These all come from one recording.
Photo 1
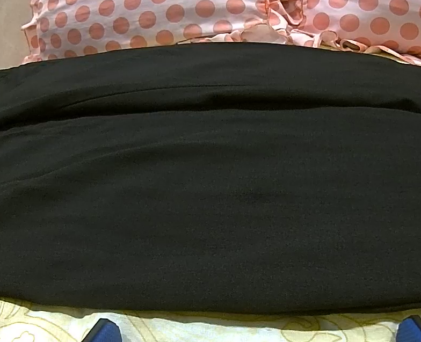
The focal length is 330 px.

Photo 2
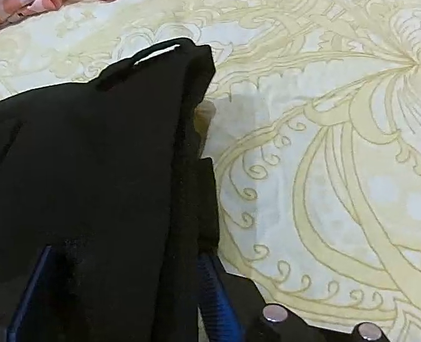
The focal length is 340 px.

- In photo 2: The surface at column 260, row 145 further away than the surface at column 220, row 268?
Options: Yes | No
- Yes
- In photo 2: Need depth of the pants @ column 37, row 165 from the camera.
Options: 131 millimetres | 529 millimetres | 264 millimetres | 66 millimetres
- 131 millimetres
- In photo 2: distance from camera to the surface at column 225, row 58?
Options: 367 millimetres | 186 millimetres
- 186 millimetres
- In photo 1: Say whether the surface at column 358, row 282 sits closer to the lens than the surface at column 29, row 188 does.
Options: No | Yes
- Yes
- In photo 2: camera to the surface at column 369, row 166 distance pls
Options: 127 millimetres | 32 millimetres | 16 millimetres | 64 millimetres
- 127 millimetres
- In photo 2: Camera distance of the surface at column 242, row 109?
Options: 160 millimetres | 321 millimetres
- 160 millimetres
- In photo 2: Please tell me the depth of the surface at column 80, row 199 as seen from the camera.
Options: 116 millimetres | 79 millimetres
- 116 millimetres
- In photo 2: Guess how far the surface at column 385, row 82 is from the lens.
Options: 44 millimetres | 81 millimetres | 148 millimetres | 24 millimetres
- 148 millimetres
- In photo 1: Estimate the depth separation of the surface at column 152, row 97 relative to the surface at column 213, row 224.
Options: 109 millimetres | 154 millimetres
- 109 millimetres
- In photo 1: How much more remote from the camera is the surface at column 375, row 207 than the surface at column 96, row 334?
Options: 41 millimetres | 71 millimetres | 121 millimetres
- 41 millimetres
